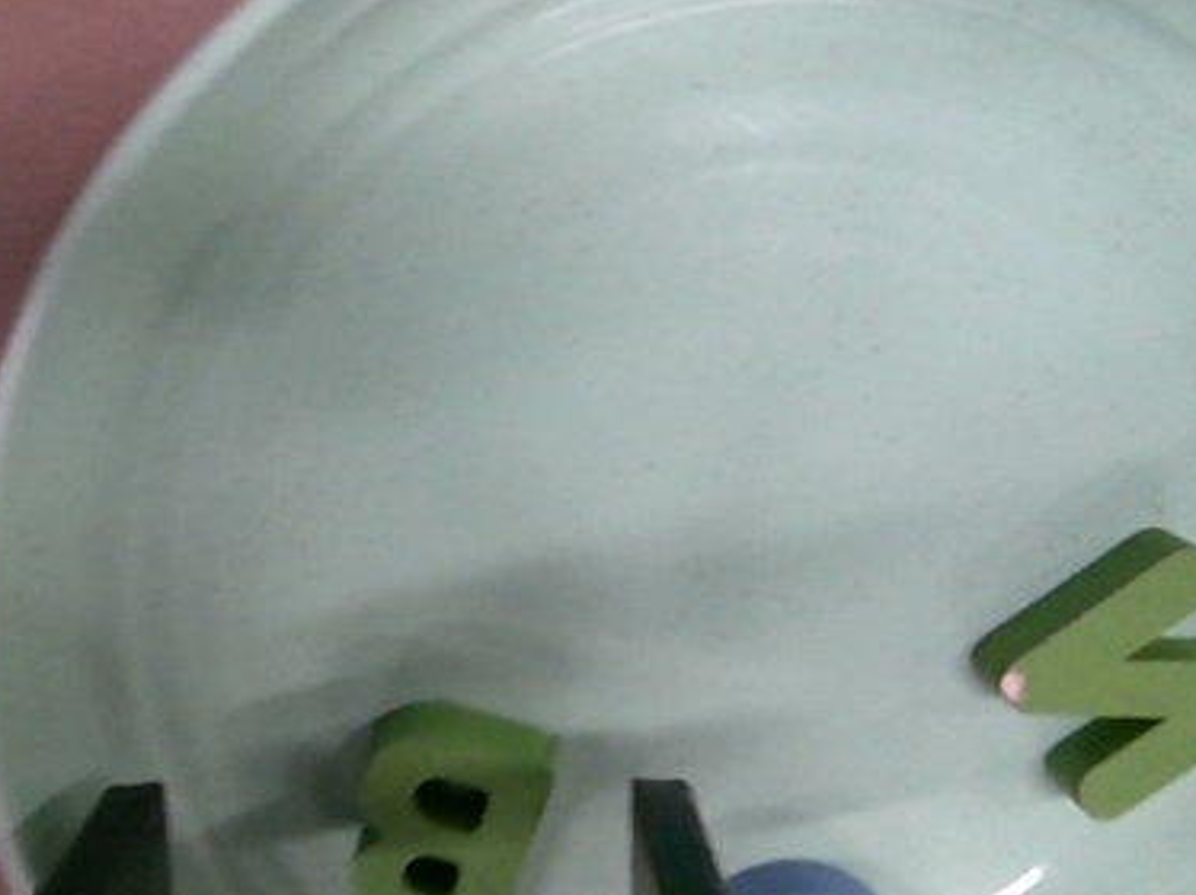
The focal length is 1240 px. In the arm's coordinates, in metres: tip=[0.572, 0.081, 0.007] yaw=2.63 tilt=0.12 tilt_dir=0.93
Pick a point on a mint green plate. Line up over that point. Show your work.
Mint green plate: at (410, 94)
Going straight down, the gripper lands at: (395, 835)
Gap right in the picture ≈ 0.004 m
Gap up in the picture ≈ 0.095 m
Picture right, in the arm's axes = (cos(yaw), sin(yaw)) = (cos(2.63), sin(2.63)) = (-0.872, 0.490)
Picture up, in the arm's axes = (-sin(yaw), cos(yaw)) = (-0.490, -0.872)
Move = gap right * picture right + gap up * picture up = 0.004 * (-0.872, 0.490) + 0.095 * (-0.490, -0.872) = (-0.050, -0.081) m
New position = tip + move = (0.572, 0.081) + (-0.050, -0.081) = (0.522, 0.000) m
Distance to move = sqrt((-0.050)^2 + (-0.081)^2) = 0.095 m
Already lined up (within 0.02 m)? 0.095 >= 0.02, so no
